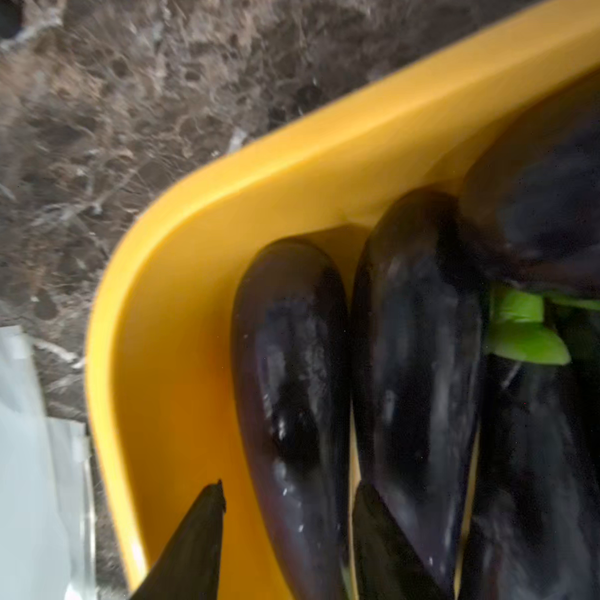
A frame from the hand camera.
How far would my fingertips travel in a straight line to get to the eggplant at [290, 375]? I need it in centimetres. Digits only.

3.3

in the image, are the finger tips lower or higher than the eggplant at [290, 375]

lower

